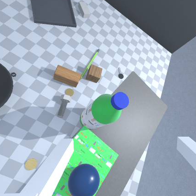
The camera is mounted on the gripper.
Please give distance of the bottle @ column 104, row 110 from the cube @ column 94, row 73.
0.186 m
Estimate the camera's range to the ball @ column 84, row 181.
0.271 m
How much further from the lens than the bottle @ column 104, row 110 is the book @ column 83, row 154?
0.087 m
If you stretched a string from the bolt @ column 63, row 104 straight to the block @ column 67, row 76, how long would it be?
0.078 m
please estimate depth for the coin @ column 31, row 163
0.333 m
